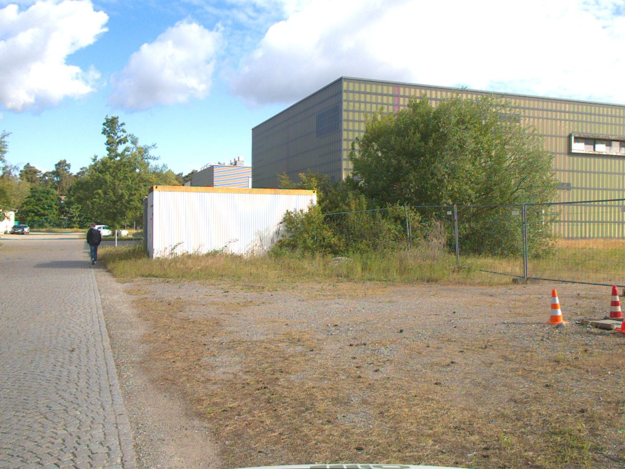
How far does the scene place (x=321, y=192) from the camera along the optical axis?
26744mm

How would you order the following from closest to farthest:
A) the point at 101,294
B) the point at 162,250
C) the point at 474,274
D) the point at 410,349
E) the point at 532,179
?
the point at 410,349
the point at 101,294
the point at 474,274
the point at 162,250
the point at 532,179

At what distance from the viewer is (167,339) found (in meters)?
8.61

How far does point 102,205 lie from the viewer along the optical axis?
72233mm

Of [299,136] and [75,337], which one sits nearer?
[75,337]

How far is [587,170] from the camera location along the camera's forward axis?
152 feet

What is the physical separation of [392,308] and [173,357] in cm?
505

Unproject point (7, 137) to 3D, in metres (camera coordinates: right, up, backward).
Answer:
(-22.34, 6.79, -46.68)

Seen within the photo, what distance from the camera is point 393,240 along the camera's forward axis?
23786 mm

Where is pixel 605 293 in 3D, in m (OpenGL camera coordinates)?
(6.20, -1.19, -13.21)

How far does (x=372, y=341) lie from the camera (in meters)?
8.31

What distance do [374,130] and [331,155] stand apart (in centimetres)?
1247

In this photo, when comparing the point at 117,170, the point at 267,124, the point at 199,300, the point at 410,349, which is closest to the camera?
the point at 410,349

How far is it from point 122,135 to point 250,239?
58546 millimetres

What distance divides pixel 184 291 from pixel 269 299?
259 centimetres

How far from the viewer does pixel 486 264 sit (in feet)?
64.3

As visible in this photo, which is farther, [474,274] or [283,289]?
[474,274]

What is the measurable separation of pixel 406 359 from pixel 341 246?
617 inches

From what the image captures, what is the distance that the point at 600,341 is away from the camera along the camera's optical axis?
7844 millimetres

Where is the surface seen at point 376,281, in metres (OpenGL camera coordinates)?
(1.69, -1.18, -16.60)

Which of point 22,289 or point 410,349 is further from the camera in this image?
point 22,289

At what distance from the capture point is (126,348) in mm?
7977

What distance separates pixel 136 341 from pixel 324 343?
97.7 inches
